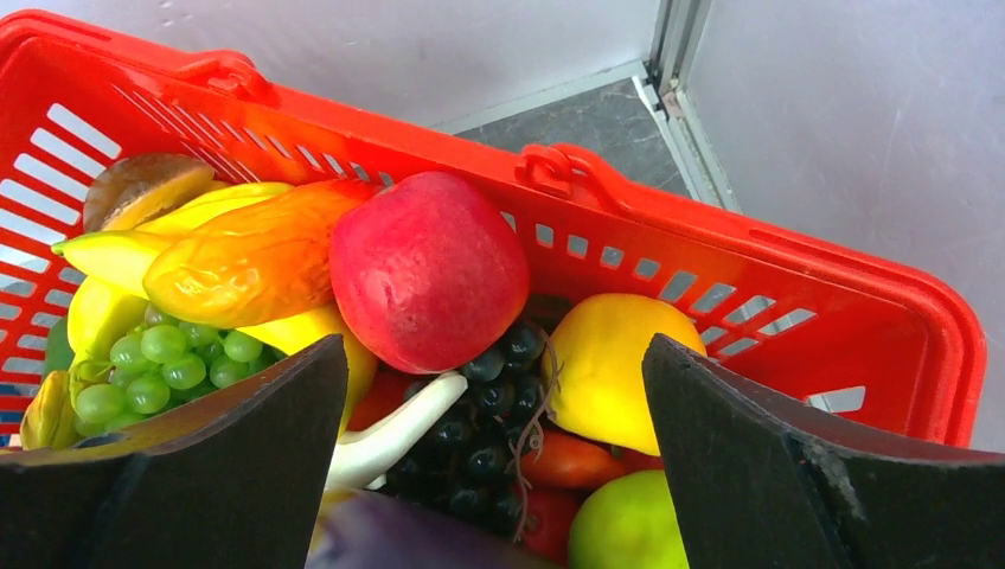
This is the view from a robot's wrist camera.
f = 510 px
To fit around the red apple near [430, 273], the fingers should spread 0.07 m.
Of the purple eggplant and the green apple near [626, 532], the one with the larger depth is the green apple.
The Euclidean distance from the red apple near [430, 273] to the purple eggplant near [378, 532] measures 0.09 m.
